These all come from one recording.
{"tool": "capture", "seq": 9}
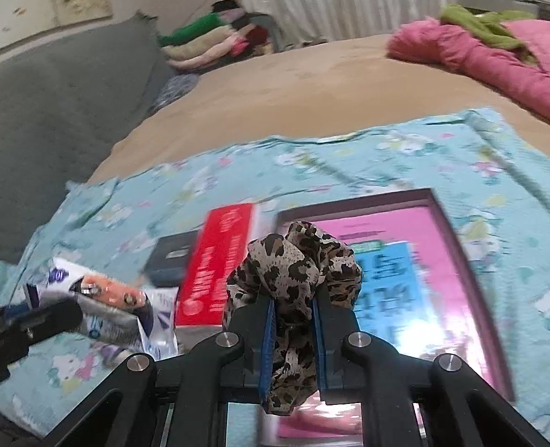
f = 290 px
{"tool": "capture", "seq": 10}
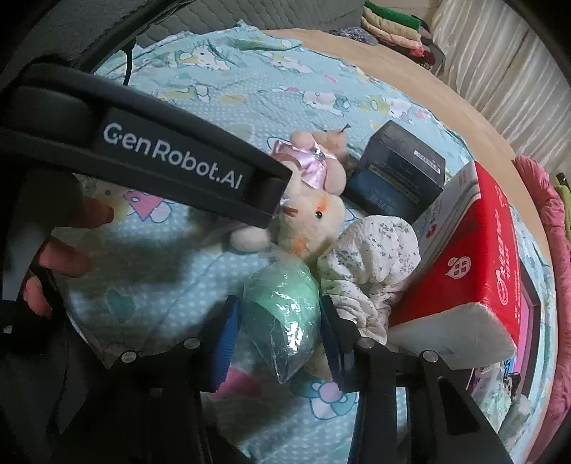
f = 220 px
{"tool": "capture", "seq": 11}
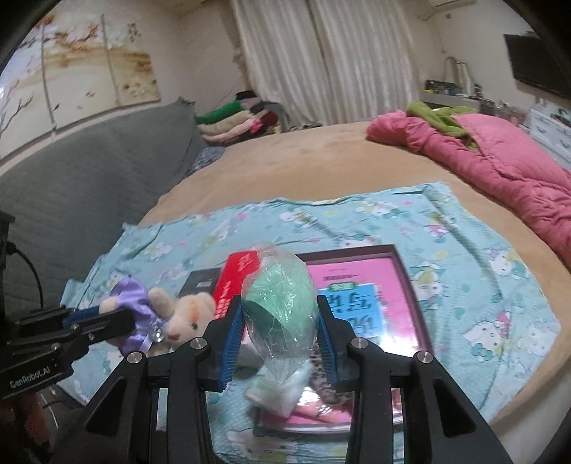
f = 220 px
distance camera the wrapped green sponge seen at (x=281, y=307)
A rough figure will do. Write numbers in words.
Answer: ten centimetres
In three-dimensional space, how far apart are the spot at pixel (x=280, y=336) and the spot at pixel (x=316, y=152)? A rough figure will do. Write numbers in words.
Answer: one hundred seven centimetres
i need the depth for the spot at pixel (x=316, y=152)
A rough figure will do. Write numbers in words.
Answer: one hundred three centimetres
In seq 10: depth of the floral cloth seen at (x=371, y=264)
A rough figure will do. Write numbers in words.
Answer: eleven centimetres
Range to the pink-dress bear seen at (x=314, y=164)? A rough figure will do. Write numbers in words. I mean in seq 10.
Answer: seventeen centimetres
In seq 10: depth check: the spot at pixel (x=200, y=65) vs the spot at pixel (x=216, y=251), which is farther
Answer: the spot at pixel (x=200, y=65)
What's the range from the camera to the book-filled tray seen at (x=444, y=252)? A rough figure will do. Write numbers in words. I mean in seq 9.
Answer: thirty-one centimetres
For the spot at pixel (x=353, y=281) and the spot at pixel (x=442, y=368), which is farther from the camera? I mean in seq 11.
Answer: the spot at pixel (x=353, y=281)
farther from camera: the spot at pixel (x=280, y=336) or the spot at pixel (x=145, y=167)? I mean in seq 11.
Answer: the spot at pixel (x=145, y=167)
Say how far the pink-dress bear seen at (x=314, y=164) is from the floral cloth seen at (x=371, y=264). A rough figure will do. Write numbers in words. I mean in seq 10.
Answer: ten centimetres
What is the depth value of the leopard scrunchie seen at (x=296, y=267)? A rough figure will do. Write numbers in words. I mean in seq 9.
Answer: ten centimetres
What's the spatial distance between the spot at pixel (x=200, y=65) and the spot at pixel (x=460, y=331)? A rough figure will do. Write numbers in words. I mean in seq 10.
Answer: forty-eight centimetres
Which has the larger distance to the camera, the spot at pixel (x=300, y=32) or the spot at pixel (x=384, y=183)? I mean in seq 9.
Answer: the spot at pixel (x=300, y=32)
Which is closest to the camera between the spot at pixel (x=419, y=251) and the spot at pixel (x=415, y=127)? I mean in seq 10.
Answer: the spot at pixel (x=419, y=251)
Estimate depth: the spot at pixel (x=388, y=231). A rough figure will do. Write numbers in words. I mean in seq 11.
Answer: forty-six centimetres
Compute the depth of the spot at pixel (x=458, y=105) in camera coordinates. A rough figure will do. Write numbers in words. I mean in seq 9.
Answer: fifty-eight centimetres
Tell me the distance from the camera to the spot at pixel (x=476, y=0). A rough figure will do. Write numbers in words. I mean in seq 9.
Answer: one hundred sixty-five centimetres
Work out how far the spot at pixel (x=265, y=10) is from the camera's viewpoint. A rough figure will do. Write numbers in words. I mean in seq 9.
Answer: two hundred eighteen centimetres
